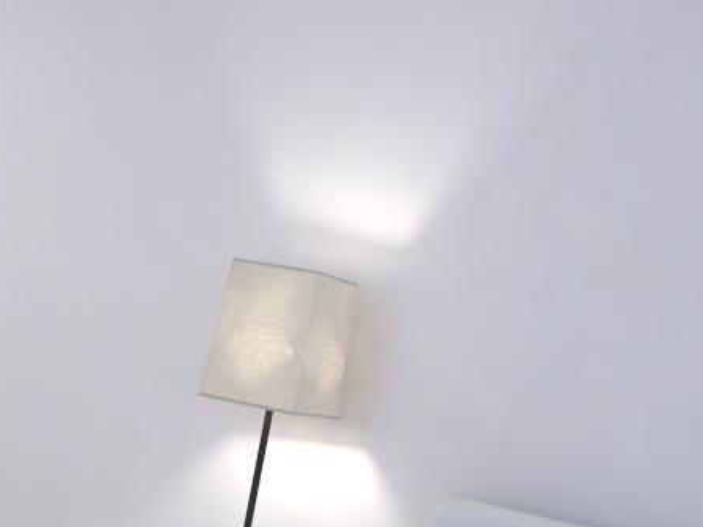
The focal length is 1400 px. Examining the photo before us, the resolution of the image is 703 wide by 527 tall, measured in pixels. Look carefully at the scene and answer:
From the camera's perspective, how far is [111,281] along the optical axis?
3170 mm

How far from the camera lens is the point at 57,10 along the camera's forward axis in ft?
11.1

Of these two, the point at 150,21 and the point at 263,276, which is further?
the point at 150,21

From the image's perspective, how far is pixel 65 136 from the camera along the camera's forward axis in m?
3.30

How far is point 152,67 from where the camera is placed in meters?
3.21

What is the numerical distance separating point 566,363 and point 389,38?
0.79 m

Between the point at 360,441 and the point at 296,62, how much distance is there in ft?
2.72

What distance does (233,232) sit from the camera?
9.94 feet

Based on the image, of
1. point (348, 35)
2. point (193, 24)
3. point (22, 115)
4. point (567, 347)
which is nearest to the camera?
point (567, 347)

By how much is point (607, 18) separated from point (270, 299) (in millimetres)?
837

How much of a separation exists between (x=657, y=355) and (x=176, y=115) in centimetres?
124

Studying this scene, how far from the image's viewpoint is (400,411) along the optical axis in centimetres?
277

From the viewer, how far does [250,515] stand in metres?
2.70

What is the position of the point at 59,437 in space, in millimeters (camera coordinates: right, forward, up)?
(-665, 3175, -398)

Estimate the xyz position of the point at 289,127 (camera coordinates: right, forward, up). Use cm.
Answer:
(-13, 300, 29)

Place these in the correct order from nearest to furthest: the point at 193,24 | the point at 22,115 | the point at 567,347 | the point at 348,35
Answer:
the point at 567,347 → the point at 348,35 → the point at 193,24 → the point at 22,115

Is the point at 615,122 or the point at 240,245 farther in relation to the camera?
the point at 240,245

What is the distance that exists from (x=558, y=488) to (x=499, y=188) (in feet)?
1.95

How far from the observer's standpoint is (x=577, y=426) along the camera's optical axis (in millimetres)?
2590

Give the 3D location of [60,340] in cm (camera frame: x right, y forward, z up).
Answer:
(-67, 322, -18)

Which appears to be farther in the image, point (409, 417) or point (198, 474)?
point (198, 474)

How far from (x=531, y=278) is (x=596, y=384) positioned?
0.24 metres

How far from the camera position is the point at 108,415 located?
3117mm
